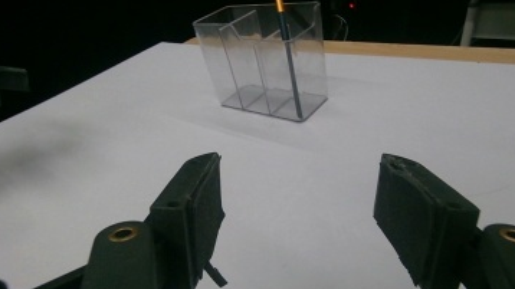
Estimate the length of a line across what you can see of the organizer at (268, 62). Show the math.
Actual size: about 13.3 cm
Edge pixels: (208, 68), (324, 59)
Size in pixels = sqrt((324 - 208)^2 + (68 - 59)^2) = 116 px
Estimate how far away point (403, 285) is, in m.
0.18
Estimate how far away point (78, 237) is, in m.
0.26
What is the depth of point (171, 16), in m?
1.28
